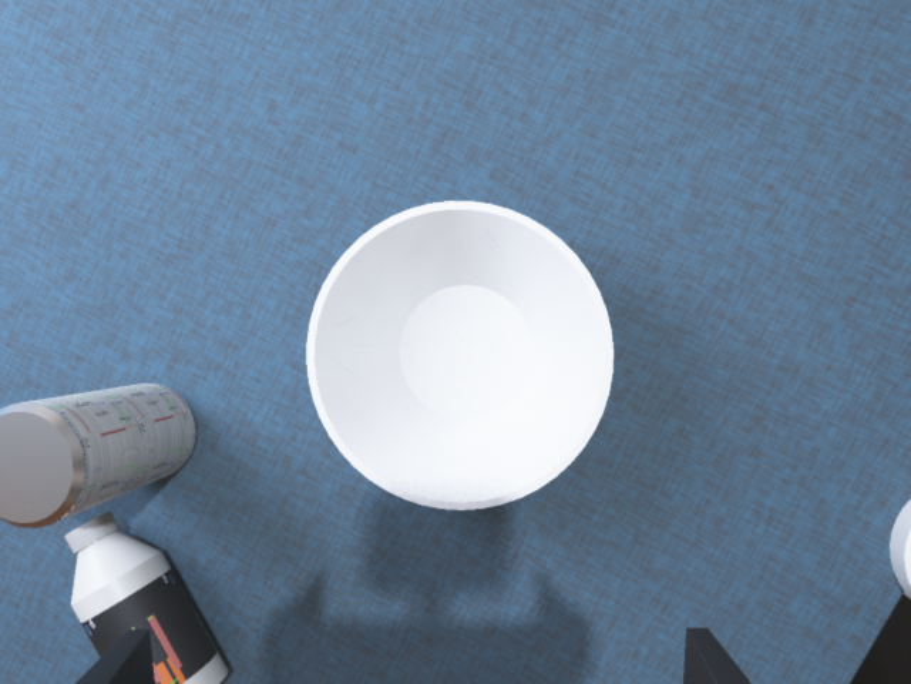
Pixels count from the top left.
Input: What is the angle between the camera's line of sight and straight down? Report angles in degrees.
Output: 7
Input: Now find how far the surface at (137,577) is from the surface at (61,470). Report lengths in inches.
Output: 4.5
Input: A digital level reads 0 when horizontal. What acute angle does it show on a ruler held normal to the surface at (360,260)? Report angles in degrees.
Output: 39
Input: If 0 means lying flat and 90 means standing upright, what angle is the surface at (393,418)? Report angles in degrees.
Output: 51
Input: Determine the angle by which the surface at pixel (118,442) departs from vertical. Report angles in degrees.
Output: 0
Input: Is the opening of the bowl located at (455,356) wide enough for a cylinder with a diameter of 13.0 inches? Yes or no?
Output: no
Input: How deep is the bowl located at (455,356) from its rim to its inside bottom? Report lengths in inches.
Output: 2.0
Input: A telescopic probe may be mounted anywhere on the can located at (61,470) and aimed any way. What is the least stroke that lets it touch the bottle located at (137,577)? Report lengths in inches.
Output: 0.8
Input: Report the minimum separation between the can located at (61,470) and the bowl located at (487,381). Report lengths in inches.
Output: 4.1
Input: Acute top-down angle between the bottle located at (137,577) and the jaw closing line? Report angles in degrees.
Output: 60
